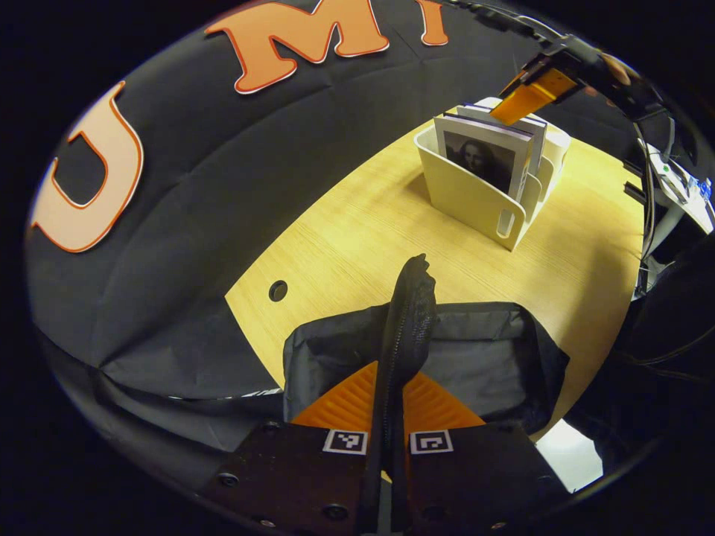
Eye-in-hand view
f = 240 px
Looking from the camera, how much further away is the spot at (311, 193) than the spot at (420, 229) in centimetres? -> The spot at (311, 193) sits 11.4 cm further back.
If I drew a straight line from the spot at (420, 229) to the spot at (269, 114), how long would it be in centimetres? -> They're about 44.9 cm apart.
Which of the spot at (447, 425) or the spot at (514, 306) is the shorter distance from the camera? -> The spot at (447, 425) is in front.
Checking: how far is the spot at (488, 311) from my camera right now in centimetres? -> It's about 35.9 cm away.
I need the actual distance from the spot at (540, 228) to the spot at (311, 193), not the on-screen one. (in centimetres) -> roughly 59.9 cm
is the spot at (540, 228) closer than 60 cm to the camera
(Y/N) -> Y
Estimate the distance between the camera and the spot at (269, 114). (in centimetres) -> Approximately 37.0 cm.
